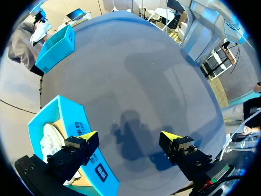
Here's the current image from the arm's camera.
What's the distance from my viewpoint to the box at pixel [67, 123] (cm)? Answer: 17.9
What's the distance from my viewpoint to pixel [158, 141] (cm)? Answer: 27.7
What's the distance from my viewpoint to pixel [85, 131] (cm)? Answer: 25.1
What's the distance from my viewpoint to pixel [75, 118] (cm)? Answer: 23.0
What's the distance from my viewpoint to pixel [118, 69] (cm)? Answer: 36.1
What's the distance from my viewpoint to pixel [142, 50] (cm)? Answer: 39.2
